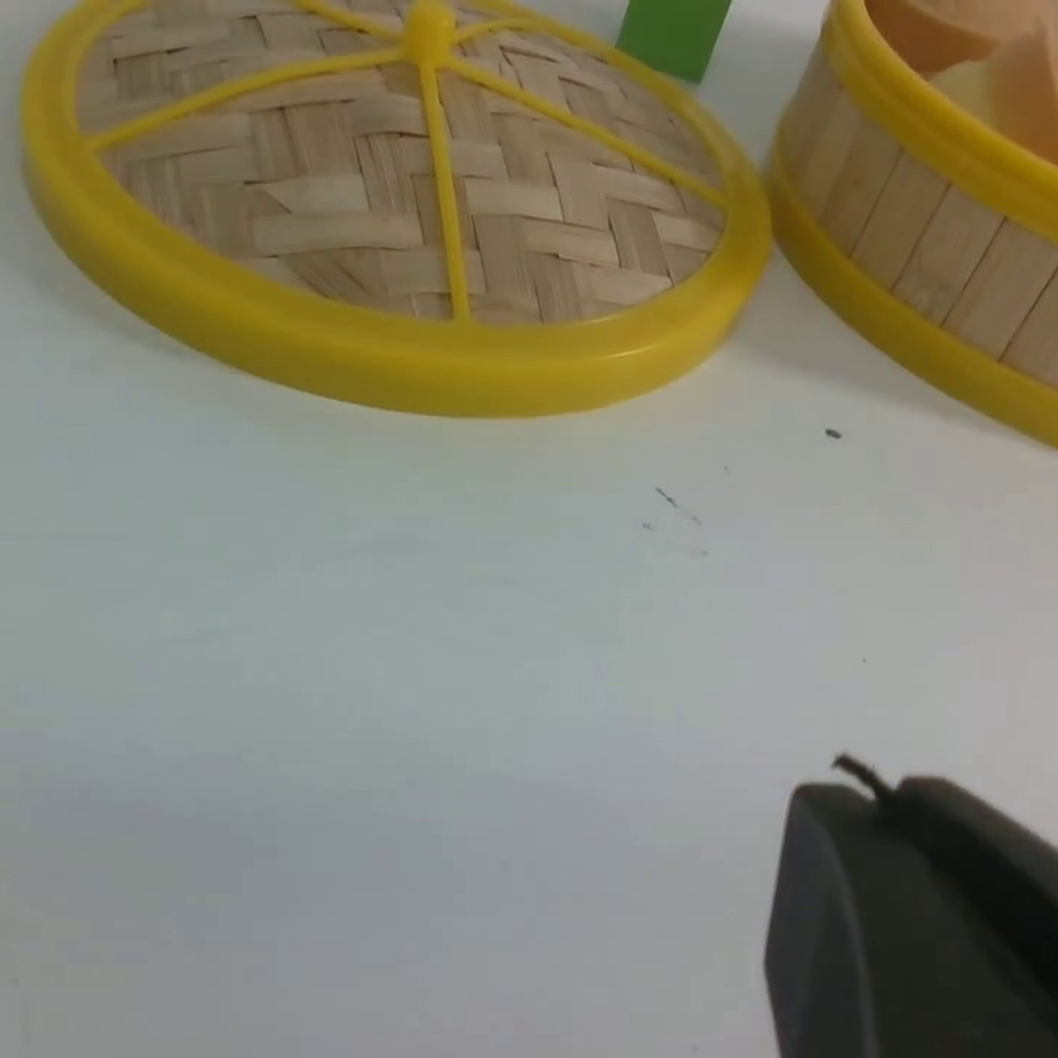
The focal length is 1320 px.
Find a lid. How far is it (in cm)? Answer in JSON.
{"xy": [390, 193], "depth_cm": 34.5}
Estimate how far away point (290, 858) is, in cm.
23.4
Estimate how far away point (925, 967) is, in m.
0.09
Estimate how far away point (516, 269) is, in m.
0.34
